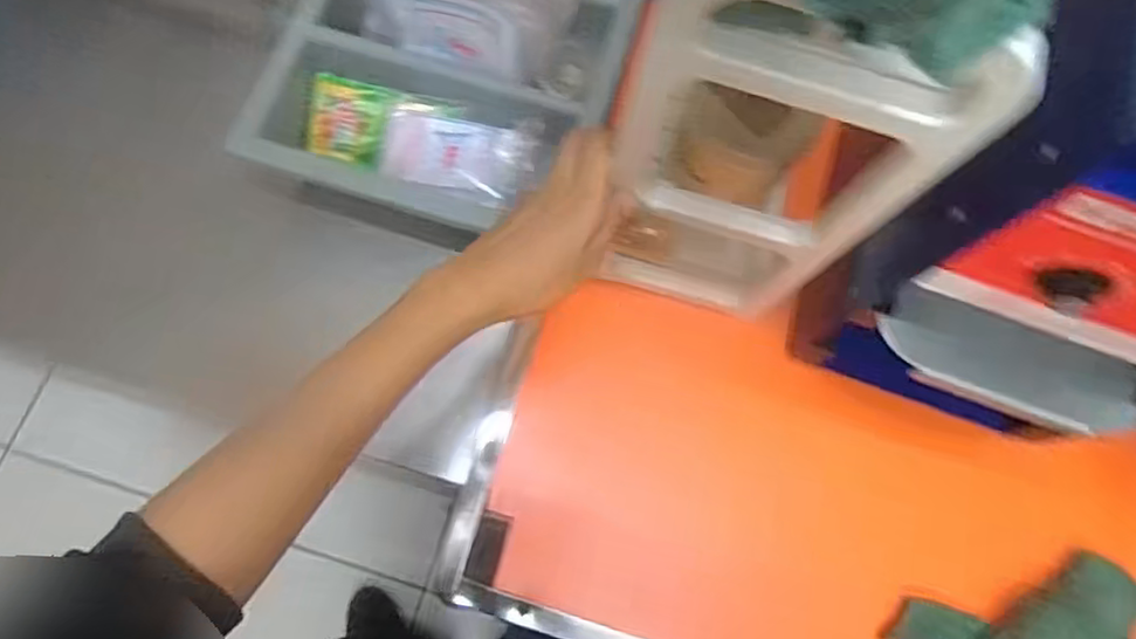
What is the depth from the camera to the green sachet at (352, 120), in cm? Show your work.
Opposite edges: (306, 112), (385, 133)
Actual span across the line of sight ~ 7.5 cm
Span in pixels = sqrt((385 - 306)**2 + (133 - 112)**2) = 82 px
Focal length ~ 740 px
Depth = focal length * actual span / span in pixels = 740 * 7.5 / 82 = 67.7 cm
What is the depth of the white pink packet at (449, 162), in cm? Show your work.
Opposite edges: (383, 133), (533, 174)
Actual span across the line of sight ~ 13.9 cm
Span in pixels = sqrt((533 - 383)**2 + (174 - 133)**2) = 156 px
Depth = focal length * actual span / span in pixels = 740 * 13.9 / 156 = 65.9 cm
